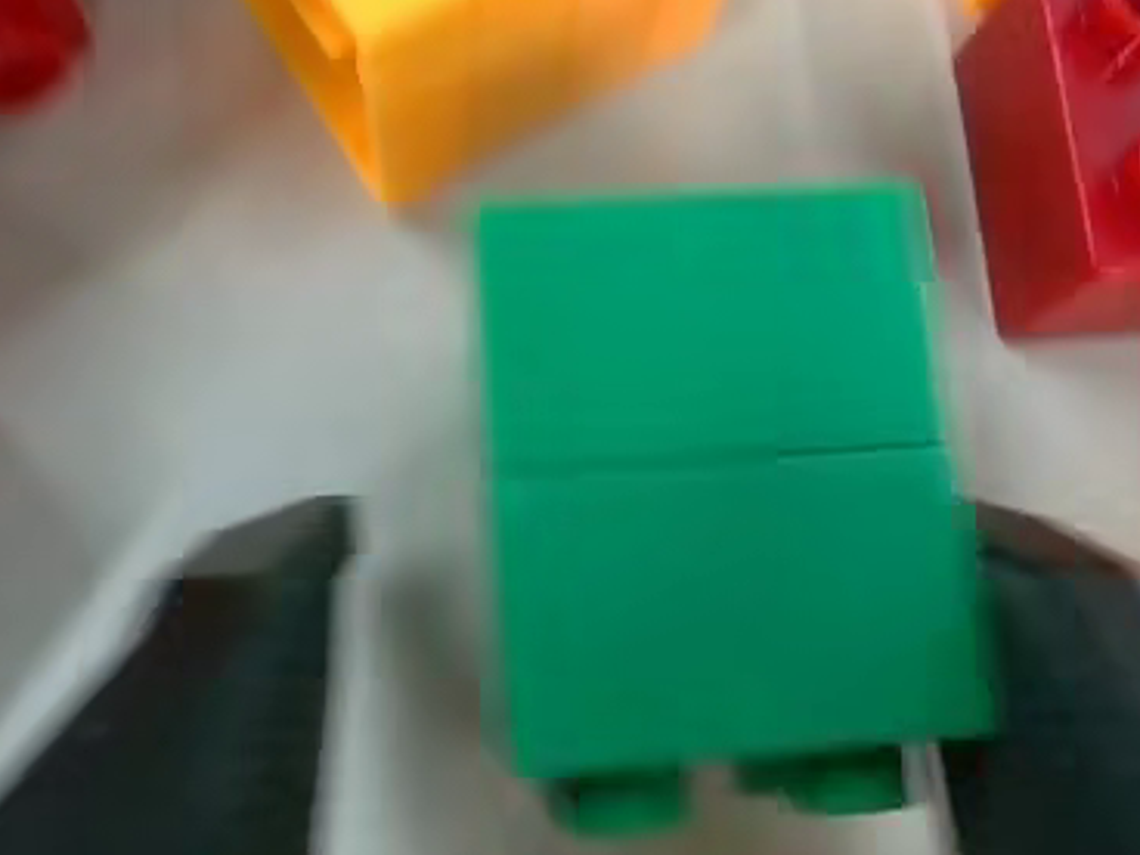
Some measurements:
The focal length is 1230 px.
<question>Pushing a blind up over this picture from the bottom, which disappears first: the small green studded plastic brick seen at x=735, y=525 or the green block seen at x=692, y=323?</question>
<answer>the small green studded plastic brick</answer>
<question>Working up from the photo's lower edge, would the green block seen at x=692, y=323 be met sooner than the small green studded plastic brick seen at x=735, y=525?</question>
<answer>no</answer>
